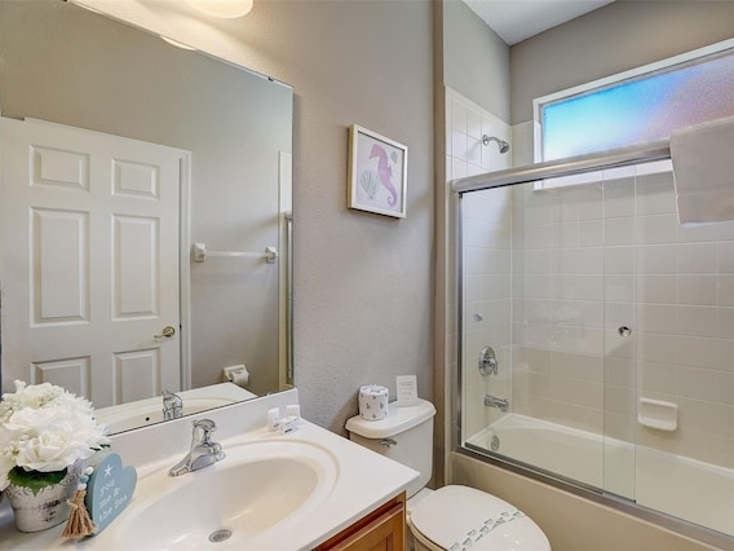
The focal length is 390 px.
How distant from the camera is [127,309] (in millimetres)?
980

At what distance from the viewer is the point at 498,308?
211cm

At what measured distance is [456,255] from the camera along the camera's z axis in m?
1.90

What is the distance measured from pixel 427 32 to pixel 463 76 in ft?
0.97

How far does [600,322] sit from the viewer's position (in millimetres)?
1901

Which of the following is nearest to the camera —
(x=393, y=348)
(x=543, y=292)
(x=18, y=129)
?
(x=18, y=129)

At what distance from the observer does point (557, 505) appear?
1.57 metres

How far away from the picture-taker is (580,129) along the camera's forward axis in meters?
2.26

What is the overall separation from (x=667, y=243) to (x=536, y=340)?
2.55ft

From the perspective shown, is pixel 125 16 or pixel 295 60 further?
pixel 295 60

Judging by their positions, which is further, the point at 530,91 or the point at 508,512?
the point at 530,91

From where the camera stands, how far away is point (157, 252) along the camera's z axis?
1017 millimetres

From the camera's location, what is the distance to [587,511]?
1491 millimetres

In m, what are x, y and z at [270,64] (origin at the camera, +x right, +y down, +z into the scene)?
(-0.30, -0.67, 1.24)

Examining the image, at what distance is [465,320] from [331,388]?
2.78 feet

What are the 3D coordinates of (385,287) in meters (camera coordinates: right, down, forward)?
(0.08, 0.05, 1.61)

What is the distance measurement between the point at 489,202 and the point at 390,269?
75 cm

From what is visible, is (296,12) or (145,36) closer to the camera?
(145,36)

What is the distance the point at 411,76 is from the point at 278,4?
69cm

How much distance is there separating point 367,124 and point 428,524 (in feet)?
4.87

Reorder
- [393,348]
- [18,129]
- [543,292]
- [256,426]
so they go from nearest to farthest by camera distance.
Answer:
[18,129]
[256,426]
[393,348]
[543,292]

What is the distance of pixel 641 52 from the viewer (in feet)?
6.51

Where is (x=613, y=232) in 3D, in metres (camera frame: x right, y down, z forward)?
(1.24, -0.22, 1.91)
